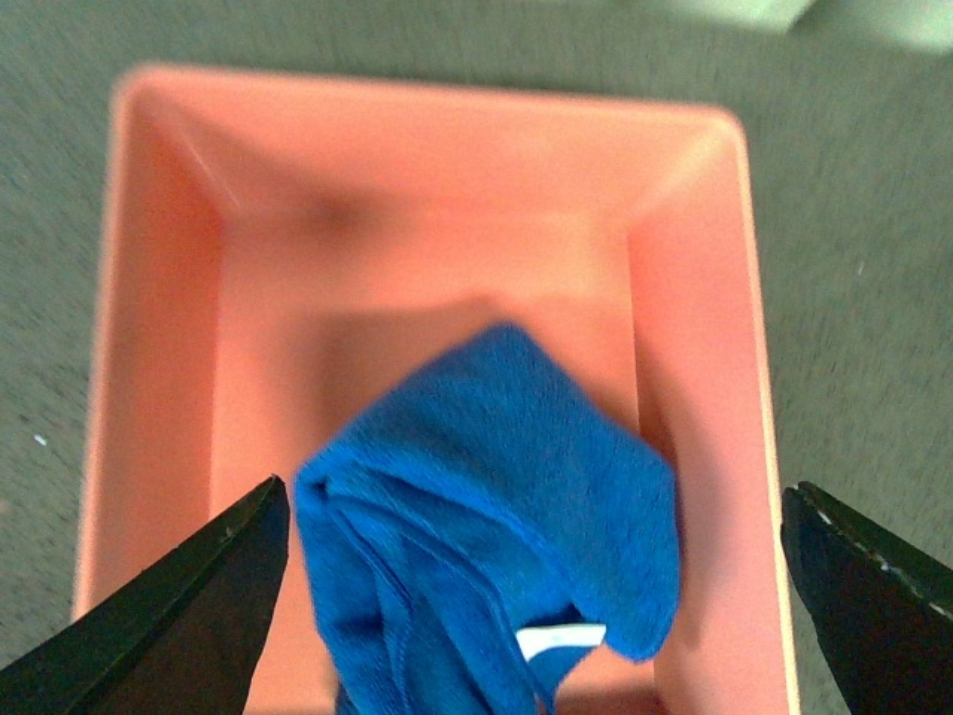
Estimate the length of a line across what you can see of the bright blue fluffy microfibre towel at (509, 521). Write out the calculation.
Physical size ≈ 16.6 cm
Opposite edges: (307, 562), (673, 488)
Apparent size = √((673 - 307)² + (562 - 488)²) = 373 px
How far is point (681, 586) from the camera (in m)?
0.284
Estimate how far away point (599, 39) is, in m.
0.368
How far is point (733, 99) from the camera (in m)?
0.376
